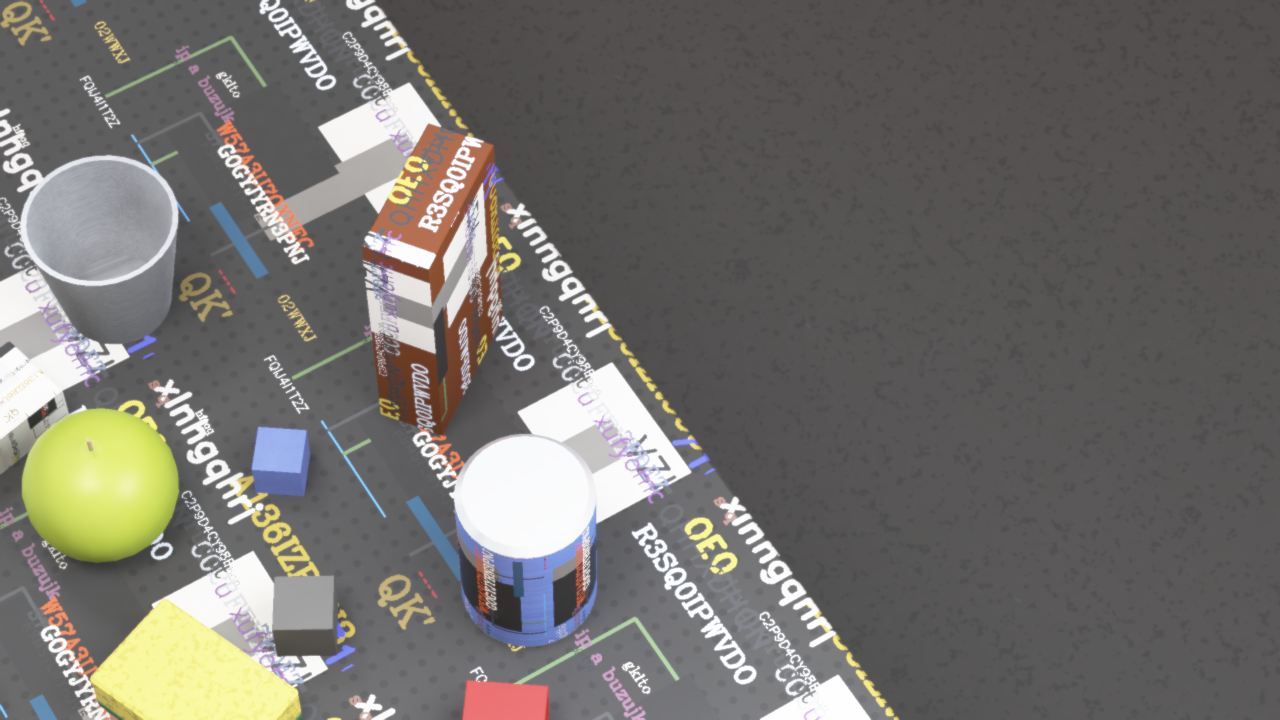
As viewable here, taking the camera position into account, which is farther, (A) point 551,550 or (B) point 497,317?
(B) point 497,317

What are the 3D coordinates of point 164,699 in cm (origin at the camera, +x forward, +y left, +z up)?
(171.8, 25.0, -17.9)

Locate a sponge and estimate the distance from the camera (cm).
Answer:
(188, 675), 172.6 cm

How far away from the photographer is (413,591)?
70.44 inches

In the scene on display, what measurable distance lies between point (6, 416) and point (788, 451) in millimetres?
1092

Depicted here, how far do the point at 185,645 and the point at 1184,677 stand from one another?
1173mm

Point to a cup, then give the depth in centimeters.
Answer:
(103,243), 188.8 centimeters

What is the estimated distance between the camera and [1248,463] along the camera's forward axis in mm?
2785

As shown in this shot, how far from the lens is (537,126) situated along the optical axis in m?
2.96

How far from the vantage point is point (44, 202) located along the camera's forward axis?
183.5cm

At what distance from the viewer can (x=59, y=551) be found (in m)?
1.77

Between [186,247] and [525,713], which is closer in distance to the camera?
[525,713]

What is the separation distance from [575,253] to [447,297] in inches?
45.09

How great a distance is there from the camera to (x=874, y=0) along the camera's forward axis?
304.3cm

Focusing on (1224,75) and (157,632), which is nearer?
(157,632)

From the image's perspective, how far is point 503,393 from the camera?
6.089 feet

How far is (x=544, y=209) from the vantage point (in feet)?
9.57

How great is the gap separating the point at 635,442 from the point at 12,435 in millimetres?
346

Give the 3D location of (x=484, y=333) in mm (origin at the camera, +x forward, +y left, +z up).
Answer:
(1853, 88, 15)
